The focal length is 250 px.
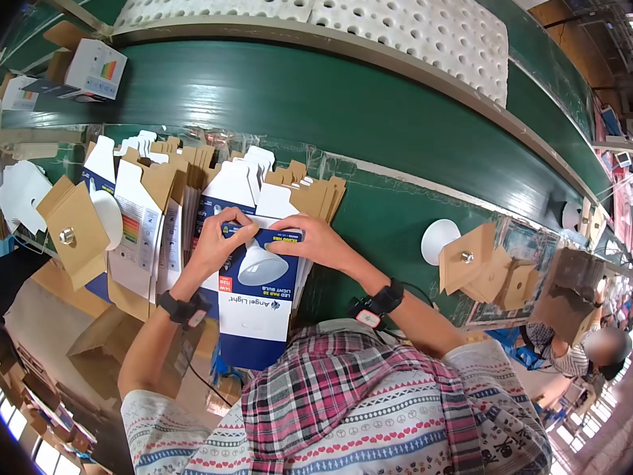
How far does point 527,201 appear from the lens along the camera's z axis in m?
0.580

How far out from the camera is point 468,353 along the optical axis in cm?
26.4

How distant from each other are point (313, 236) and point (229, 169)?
22.0cm

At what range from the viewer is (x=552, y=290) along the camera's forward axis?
696 millimetres

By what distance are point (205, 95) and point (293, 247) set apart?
37.8cm

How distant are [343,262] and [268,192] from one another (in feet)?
0.676

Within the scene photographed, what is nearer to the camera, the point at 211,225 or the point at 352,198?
the point at 211,225

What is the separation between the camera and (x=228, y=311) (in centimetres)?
37.9

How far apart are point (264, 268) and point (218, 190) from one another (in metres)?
0.191

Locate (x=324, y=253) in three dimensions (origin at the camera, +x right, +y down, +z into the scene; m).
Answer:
(0.012, 0.024, 0.359)

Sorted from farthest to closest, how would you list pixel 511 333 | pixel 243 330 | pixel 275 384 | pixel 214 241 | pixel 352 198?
pixel 511 333 → pixel 352 198 → pixel 243 330 → pixel 214 241 → pixel 275 384

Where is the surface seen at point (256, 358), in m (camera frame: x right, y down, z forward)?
(-0.115, 0.229, 0.419)

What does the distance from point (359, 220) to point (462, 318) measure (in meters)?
0.483

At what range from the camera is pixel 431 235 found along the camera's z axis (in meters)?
0.528

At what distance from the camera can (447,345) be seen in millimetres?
314

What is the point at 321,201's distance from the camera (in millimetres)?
470

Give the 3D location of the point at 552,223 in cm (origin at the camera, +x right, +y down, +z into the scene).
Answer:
(89.7, -4.1, 61.6)

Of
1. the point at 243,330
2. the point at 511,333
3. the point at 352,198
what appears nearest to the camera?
the point at 243,330

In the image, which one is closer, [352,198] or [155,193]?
[155,193]

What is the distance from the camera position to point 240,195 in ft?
1.488

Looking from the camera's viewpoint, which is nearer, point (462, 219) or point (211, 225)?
point (211, 225)

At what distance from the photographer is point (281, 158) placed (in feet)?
1.539

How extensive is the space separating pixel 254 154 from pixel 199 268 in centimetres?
24.3
